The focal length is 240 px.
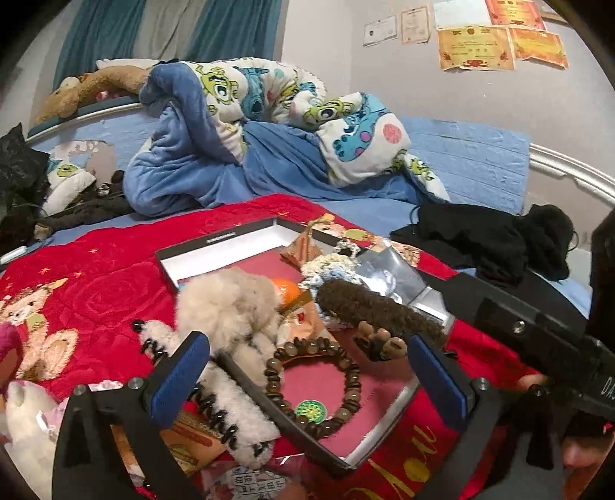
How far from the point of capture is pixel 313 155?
0.773 m

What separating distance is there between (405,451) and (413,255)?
285 millimetres

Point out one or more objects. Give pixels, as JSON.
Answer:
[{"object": "bead bracelet", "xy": [313, 382]}]

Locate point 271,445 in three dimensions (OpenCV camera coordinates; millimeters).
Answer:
(-20, 101, 101)

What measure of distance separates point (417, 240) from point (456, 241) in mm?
85

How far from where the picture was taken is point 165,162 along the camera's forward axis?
55.7cm

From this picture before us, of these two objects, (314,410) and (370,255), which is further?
(370,255)

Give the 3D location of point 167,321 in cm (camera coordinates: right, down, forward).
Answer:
(-14.7, 6.1, 21.0)

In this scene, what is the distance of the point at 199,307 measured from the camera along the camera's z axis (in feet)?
0.425

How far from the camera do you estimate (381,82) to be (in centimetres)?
93.8

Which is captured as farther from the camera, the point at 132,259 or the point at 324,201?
the point at 324,201

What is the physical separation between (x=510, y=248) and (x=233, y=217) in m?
0.571

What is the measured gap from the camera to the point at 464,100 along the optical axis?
2.017 ft

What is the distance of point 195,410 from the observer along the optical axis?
10.7 centimetres

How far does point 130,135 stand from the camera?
0.735 metres

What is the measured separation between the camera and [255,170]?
69.4 centimetres

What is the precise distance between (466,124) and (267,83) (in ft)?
2.691

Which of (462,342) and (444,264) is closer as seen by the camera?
(462,342)
